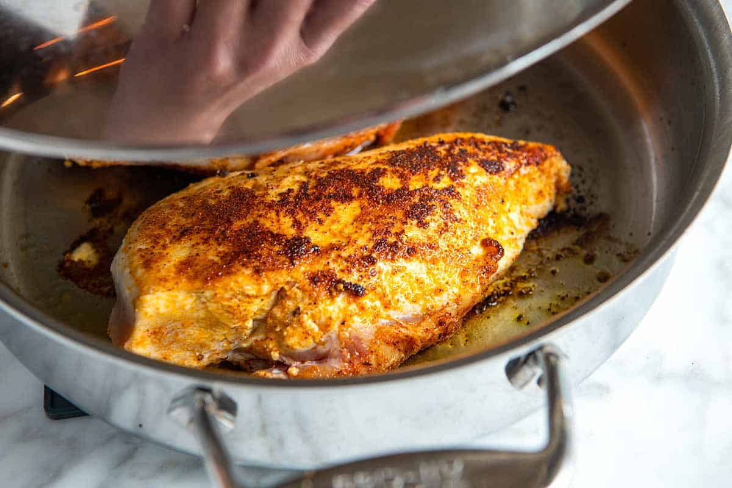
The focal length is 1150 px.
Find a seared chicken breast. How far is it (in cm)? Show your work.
Position in the image: (332, 254)
Opposite edges: (113, 316), (566, 191)
Size in pixels = sqrt((566 - 113)^2 + (316 - 191)^2) = 470 px
Real size: about 17.5 cm
Depth = focal length * real size / size in pixels = 1150 * 17.5 / 470 = 42.8 cm
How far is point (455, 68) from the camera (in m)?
0.356
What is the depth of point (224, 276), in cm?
41.4
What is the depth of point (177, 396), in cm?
36.8
